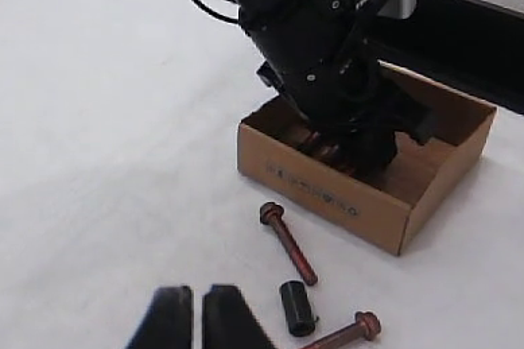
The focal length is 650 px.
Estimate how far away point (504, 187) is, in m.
0.520
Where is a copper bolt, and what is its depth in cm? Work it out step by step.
Position in the image: (272, 212)
Endpoints: (266, 203), (306, 284)
Apparent size = √((306 − 266)² + (284 − 203)²) = 90 px
Real size ≈ 6.9 cm
Depth = focal length × real size ÷ apparent size = 650 × 6.9 ÷ 90 = 49.8 cm
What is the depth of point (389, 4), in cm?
44.4
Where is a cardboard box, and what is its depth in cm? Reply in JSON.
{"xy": [385, 212], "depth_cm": 45.9}
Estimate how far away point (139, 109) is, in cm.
60.9
